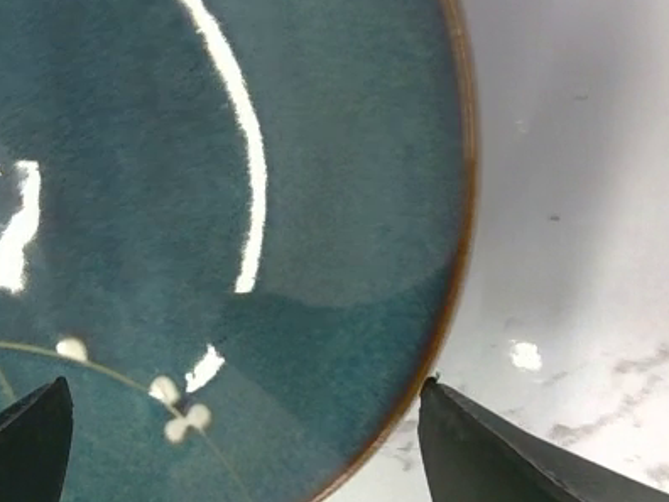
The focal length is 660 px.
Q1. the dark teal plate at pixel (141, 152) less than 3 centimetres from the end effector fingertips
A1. Nope

